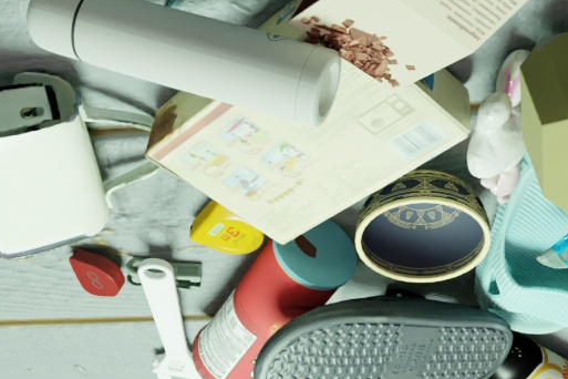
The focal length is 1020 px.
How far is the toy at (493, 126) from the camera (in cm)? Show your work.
Edges: (520, 49), (488, 191)
True size ≈ 11.1 cm
Size in the image = √((520 - 488)² + (191 - 49)²) = 146 px
Depth = focal length · true size / size in the image = 1020 · 11.1 / 146 = 77.5 cm
